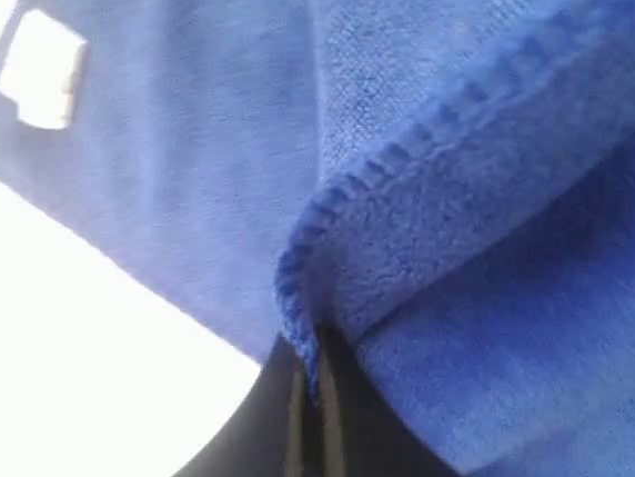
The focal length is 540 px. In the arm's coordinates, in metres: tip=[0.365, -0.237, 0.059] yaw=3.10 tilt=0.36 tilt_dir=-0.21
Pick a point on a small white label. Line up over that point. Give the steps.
Small white label: at (39, 78)
Going straight down, the gripper lands at: (347, 310)
Gap right in the image ≈ -0.092 m
Gap up in the image ≈ 0.058 m
Image right, in the arm's axes = (cos(yaw), sin(yaw)) = (cos(3.10), sin(3.10)) = (-0.999, 0.042)
Image up, in the arm's axes = (-sin(yaw), cos(yaw)) = (-0.042, -0.999)
Move = gap right · image right + gap up · image up = -0.092 · (-0.999, 0.042) + 0.058 · (-0.042, -0.999) = (0.089, -0.062) m
Goal = tip + move = (0.365, -0.237) + (0.089, -0.062) = (0.454, -0.299) m
Length of the move = √(0.089² + (-0.062)²) = 0.108 m
Lined up already (within 0.02 m)? 0.108 ≥ 0.02, so no
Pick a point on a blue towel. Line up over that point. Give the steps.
Blue towel: at (480, 147)
Going straight down, the gripper lands at: (347, 310)
Gap right in the image ≈ 0.030 m
Gap up in the image ≈ 0.047 m
Image right, in the arm's axes = (cos(yaw), sin(yaw)) = (cos(3.10), sin(3.10)) = (-0.999, 0.042)
Image up, in the arm's axes = (-sin(yaw), cos(yaw)) = (-0.042, -0.999)
Move = gap right · image right + gap up · image up = 0.030 · (-0.999, 0.042) + 0.047 · (-0.042, -0.999) = (-0.032, -0.046) m
Goal = tip + move = (0.365, -0.237) + (-0.032, -0.046) = (0.333, -0.283) m
Length of the move = √((-0.032)² + (-0.046)²) = 0.056 m
Lined up already (within 0.02 m)? 0.056 ≥ 0.02, so no
